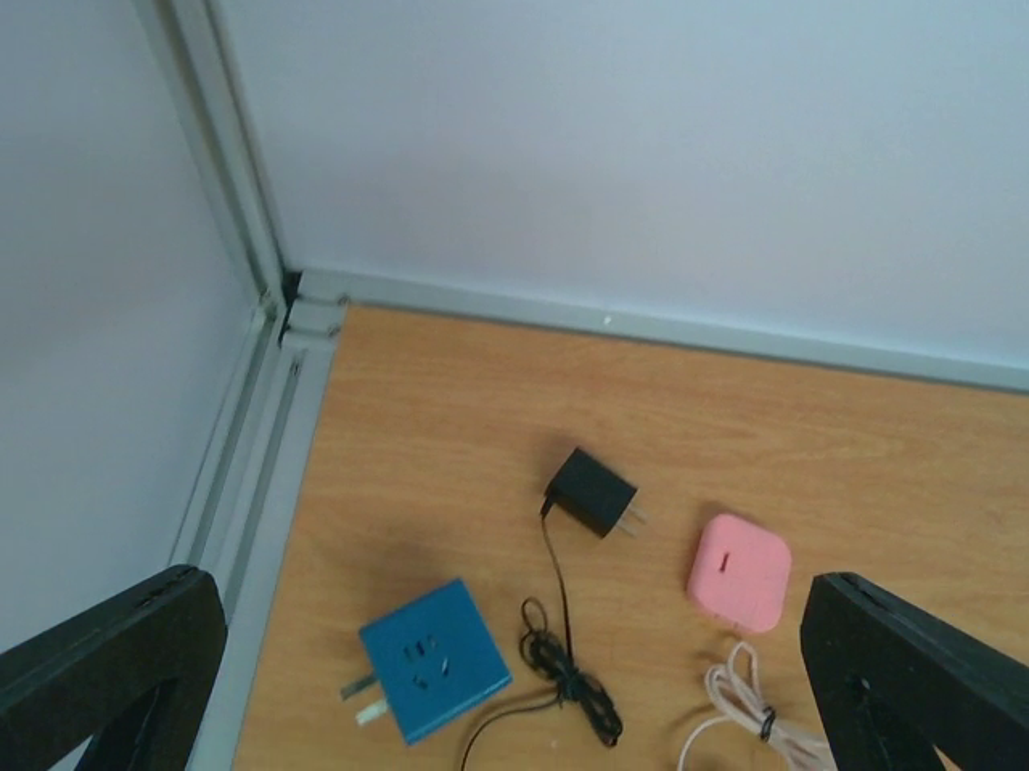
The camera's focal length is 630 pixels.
Need depth of the black charger located at (592, 492) from the camera. Reply in plain English. -> I'd say 39.6 centimetres.
Find the depth of the blue cube located at (434, 660). Reply in plain English. -> Close to 30.8 centimetres.
The blue cube located at (434, 660): how wide? Reply in plain English. -> It's about 5.8 centimetres across.
Based on this photo, what's the distance between the black charger located at (592, 492) and the blue cube located at (434, 660)? Reply in plain English. -> Close to 14.2 centimetres.
